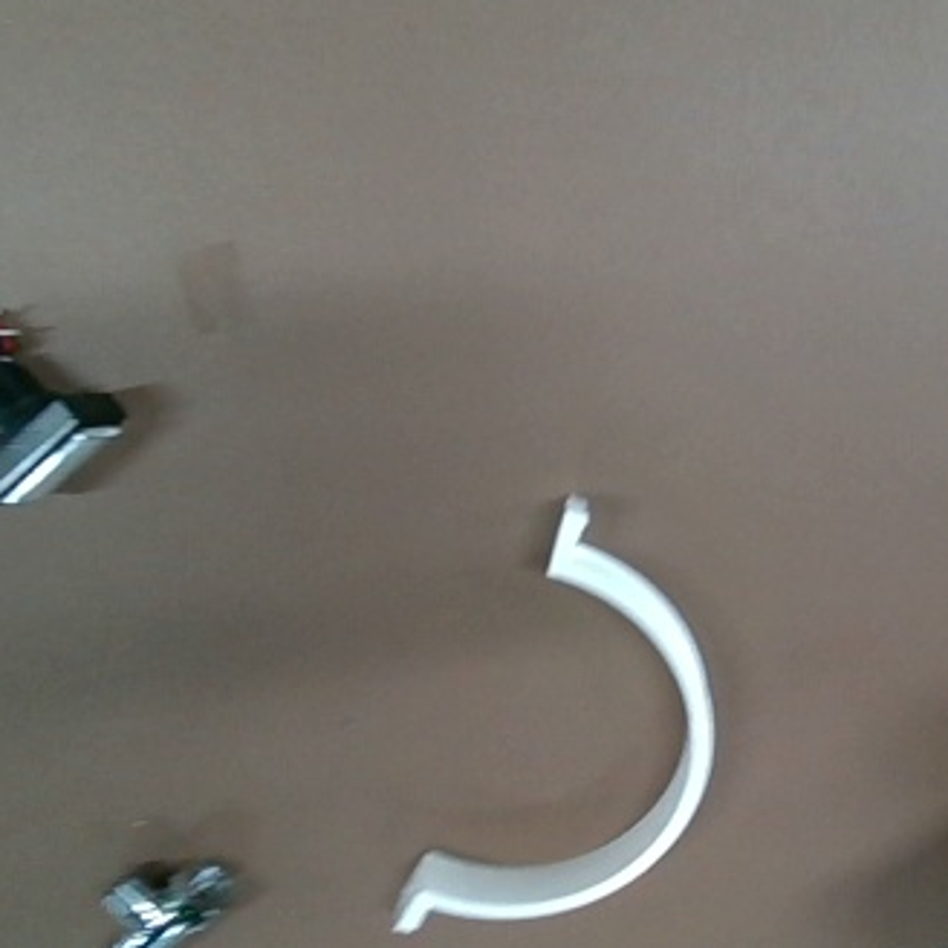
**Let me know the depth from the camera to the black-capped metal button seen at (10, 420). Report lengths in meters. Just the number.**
0.40

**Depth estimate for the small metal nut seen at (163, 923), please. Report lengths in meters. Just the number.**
0.47

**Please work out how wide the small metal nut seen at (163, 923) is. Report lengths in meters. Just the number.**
0.04

